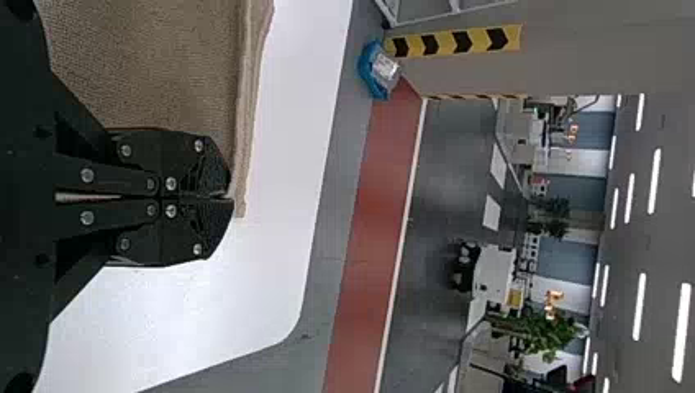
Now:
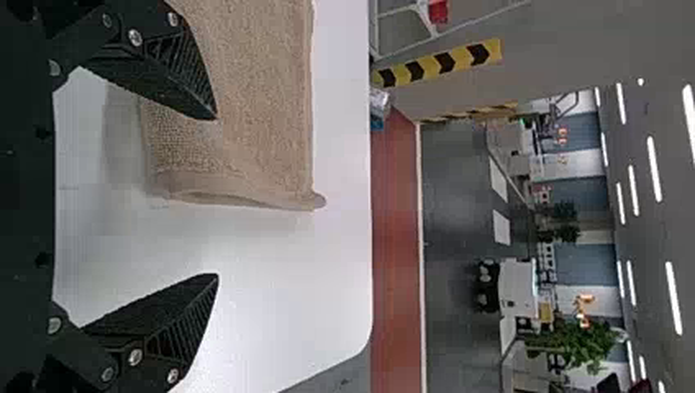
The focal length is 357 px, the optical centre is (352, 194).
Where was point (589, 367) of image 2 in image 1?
[545, 355]
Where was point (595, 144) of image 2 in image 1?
[604, 146]
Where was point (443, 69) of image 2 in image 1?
[458, 48]
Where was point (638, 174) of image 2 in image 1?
[637, 183]
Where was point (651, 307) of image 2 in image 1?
[617, 310]
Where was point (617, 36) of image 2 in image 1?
[642, 46]
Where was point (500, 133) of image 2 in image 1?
[511, 119]
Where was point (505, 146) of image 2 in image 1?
[513, 133]
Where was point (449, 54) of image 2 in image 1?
[468, 34]
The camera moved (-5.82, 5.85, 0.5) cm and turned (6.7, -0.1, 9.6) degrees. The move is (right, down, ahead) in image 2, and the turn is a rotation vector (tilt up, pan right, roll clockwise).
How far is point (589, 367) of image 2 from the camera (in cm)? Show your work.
Match in image 1: (545, 355)
Lens distortion: small
With the camera's turn undone = (545, 355) rotated by (-6.7, 0.1, -9.6) degrees = (586, 371)
Disparity in y = 371 - 367 = 4 px, too small to triangulate
Estimated depth ≈ 691.2 cm
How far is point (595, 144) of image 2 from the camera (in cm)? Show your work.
Match in image 1: (604, 146)
Lens distortion: small
With the camera's turn undone = (604, 146) rotated by (-6.7, 0.1, -9.6) degrees = (593, 147)
Disparity in y = 147 - 144 = 3 px, too small to triangulate
Estimated depth ≈ 1224.4 cm
